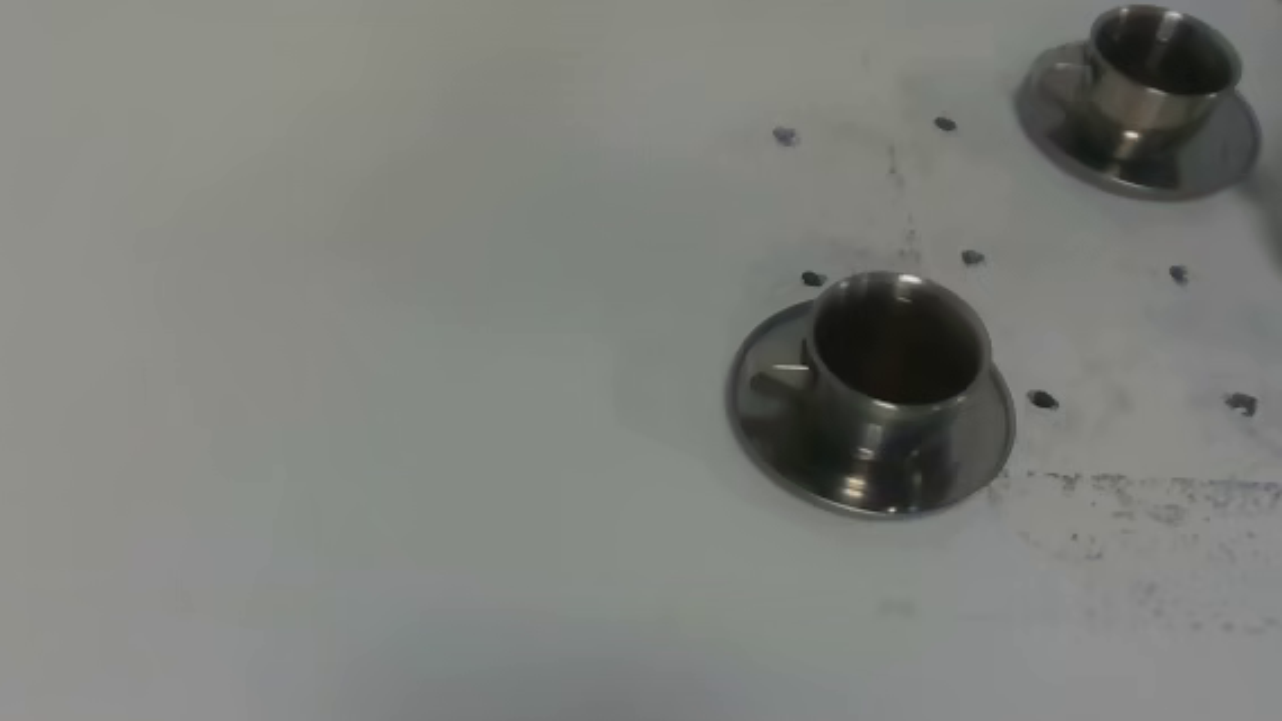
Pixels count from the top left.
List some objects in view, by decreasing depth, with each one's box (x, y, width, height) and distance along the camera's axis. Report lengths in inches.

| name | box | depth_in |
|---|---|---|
| metal saucer | [1016, 43, 246, 158] | 20.9 |
| metal cup | [1043, 5, 198, 155] | 20.8 |
| metal saucer | [725, 302, 291, 216] | 17.5 |
| metal cup | [753, 273, 238, 196] | 17.3 |

